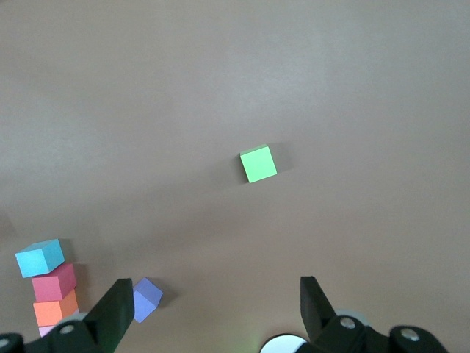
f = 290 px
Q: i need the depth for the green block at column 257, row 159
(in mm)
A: 586
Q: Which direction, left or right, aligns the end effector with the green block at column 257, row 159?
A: right
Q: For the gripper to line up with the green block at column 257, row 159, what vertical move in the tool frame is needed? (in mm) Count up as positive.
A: 47
